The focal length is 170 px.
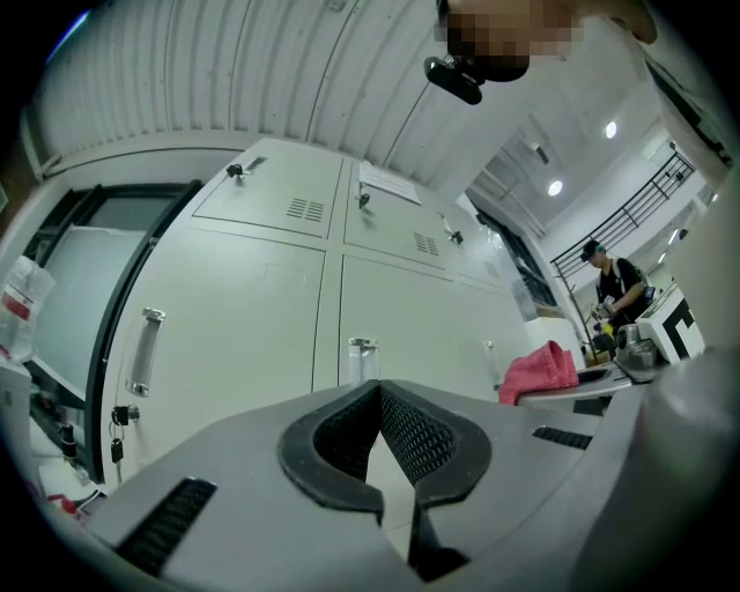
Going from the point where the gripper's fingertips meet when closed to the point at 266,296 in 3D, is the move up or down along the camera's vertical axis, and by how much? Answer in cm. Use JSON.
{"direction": "up", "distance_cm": 5.0}

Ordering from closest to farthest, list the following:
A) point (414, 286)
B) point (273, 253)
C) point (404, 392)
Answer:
1. point (404, 392)
2. point (273, 253)
3. point (414, 286)

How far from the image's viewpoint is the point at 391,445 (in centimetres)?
8.1

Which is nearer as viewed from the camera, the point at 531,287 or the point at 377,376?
the point at 377,376

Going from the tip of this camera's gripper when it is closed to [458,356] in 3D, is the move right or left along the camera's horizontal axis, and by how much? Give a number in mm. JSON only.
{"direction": "right", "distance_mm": 147}

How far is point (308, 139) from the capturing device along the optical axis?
3.797 ft

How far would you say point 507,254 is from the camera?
0.90m

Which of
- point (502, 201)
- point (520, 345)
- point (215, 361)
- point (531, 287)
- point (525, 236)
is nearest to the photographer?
point (215, 361)

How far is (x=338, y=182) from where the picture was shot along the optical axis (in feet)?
1.35

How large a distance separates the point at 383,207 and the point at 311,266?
0.28m

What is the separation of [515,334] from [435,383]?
346 millimetres

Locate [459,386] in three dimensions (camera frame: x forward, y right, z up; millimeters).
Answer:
(260, 147, -158)

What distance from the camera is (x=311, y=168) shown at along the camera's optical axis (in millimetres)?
401

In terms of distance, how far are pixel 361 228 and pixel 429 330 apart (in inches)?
9.56

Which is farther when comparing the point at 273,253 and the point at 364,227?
the point at 364,227

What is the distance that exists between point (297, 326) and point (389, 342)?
0.13 metres

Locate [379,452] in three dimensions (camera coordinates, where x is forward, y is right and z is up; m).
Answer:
(0.171, 0.008, -0.195)

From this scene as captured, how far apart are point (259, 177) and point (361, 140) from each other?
1398 millimetres

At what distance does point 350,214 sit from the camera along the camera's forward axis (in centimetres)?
36.2

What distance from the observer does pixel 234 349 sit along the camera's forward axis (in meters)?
0.17

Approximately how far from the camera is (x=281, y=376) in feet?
0.58

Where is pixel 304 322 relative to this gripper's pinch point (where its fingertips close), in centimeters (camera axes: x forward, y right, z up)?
(10.7, -9.7, 1.7)

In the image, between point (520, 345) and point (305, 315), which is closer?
point (305, 315)

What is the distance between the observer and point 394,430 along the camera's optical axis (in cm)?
8.2

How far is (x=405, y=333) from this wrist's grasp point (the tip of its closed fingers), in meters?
0.17

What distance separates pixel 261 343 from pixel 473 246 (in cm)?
64.0

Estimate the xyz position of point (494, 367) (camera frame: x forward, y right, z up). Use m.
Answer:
(0.315, 0.260, -0.157)
